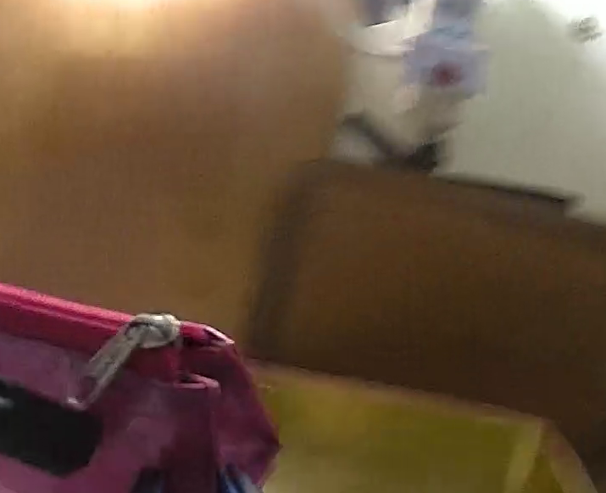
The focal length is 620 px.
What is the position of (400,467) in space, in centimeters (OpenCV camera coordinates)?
(8.2, 17.3, 48.2)

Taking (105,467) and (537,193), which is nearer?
(105,467)

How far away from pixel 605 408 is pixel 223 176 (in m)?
0.410

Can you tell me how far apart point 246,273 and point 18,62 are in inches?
11.64

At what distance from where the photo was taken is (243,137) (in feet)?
1.786

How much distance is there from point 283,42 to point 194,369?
1.490ft

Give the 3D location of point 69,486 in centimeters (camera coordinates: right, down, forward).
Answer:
(-5.8, 6.0, 14.4)

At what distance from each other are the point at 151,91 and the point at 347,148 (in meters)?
0.179

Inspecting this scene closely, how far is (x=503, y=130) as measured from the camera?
0.558 m

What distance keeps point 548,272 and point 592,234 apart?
6.1cm

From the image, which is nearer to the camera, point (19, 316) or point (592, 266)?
point (19, 316)

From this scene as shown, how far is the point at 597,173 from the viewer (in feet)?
1.830

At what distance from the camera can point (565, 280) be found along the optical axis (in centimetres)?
53.2

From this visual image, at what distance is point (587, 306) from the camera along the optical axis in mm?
532

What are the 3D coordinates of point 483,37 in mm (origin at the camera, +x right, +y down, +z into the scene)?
(173, -197, 558)

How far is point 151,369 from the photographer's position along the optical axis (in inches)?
5.30

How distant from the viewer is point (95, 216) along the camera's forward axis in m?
0.550

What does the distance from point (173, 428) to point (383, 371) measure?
0.415 m

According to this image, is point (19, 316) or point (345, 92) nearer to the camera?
point (19, 316)

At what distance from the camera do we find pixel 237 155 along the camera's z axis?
0.546 meters

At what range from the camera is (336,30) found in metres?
0.542
